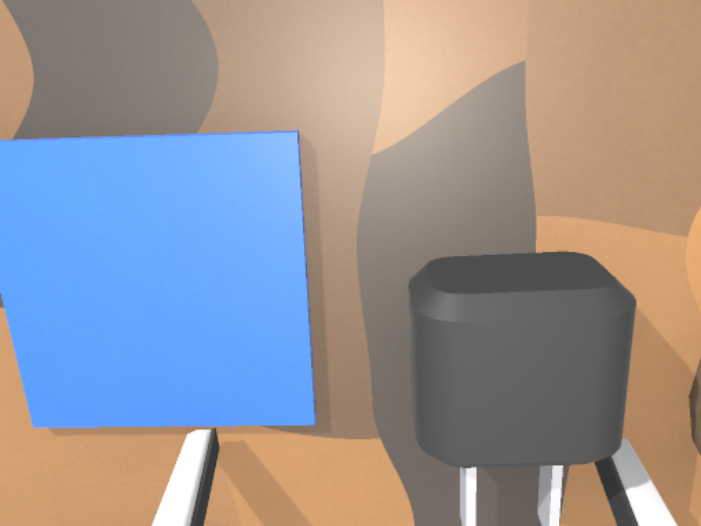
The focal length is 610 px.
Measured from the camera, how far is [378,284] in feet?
0.316

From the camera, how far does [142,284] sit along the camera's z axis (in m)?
0.095

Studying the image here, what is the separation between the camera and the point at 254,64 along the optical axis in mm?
86

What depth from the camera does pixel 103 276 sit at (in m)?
0.095

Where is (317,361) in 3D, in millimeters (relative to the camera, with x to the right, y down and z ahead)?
(-5, 16, 101)

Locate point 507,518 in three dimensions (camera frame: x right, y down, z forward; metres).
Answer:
(0.028, 0.046, 0.111)

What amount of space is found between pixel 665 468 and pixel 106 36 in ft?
0.371

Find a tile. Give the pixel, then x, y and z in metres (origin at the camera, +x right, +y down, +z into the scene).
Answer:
[153, 277], at (-0.030, 0.002, 0.094)

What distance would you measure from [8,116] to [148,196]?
2.3cm

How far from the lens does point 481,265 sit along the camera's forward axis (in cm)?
8.7

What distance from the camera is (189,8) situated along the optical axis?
3.28 inches

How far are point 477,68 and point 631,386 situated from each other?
5.8 cm

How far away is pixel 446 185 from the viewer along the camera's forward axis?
0.091 metres

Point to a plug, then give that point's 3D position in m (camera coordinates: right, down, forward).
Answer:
(519,366), at (0.022, 0.013, 0.078)

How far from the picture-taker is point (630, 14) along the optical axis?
0.082 metres
